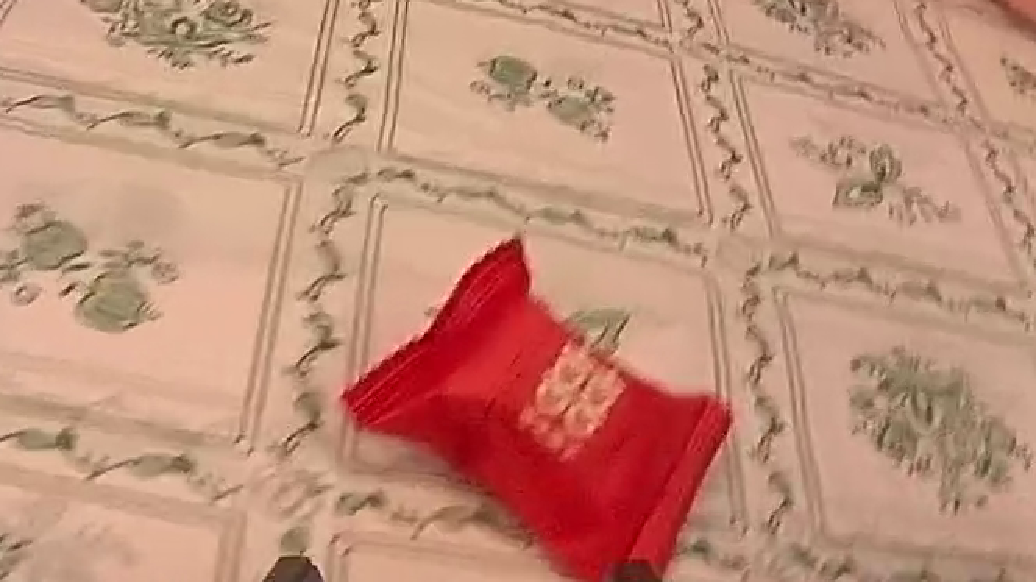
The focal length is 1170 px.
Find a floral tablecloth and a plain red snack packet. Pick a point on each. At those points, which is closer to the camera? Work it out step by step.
Floral tablecloth: pixel (125, 52), depth ≈ 28.2 cm
Plain red snack packet: pixel (542, 414), depth ≈ 21.0 cm
Compare the depths: 21.0 < 28.2
Answer: plain red snack packet
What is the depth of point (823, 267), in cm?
29.8
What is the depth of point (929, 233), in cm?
32.0
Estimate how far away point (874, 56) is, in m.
0.384
